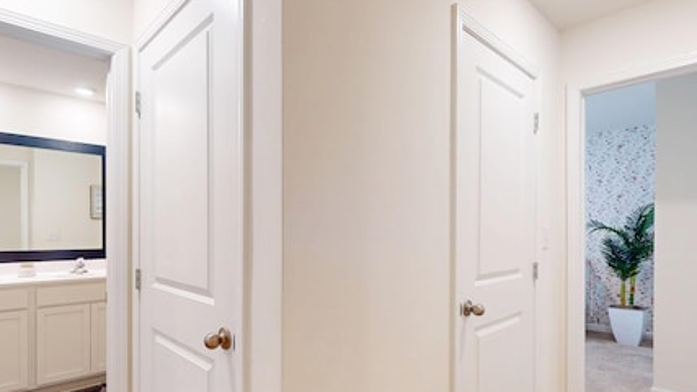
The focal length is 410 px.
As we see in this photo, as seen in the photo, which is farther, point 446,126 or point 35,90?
point 35,90

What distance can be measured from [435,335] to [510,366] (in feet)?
2.43

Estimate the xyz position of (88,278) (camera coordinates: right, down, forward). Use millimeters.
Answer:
(-2007, 633, 2843)

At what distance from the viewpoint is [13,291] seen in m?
2.48

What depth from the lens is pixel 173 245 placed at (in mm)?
1452

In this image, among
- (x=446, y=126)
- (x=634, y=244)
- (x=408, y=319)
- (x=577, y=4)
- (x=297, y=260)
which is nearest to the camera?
(x=297, y=260)

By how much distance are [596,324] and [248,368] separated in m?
5.73

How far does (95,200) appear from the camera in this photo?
11.0 feet

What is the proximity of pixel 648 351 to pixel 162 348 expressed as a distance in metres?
4.95

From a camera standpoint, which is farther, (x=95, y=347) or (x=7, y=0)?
(x=95, y=347)

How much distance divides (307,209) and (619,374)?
13.1 ft

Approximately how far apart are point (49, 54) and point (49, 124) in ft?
2.87

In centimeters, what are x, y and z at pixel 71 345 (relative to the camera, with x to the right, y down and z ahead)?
(-210, 112, 272)

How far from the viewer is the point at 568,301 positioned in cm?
254

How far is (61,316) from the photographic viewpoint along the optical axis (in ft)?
8.83

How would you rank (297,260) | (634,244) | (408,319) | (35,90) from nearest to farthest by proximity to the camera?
(297,260)
(408,319)
(35,90)
(634,244)

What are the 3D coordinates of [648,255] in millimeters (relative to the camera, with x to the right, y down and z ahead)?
(3232, 693, 4956)

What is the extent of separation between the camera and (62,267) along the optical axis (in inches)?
123

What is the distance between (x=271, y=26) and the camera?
41.5 inches

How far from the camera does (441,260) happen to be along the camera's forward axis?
1566mm

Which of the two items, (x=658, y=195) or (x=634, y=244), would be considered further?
(x=634, y=244)

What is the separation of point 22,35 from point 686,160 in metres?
4.19

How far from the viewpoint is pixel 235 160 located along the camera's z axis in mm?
1156
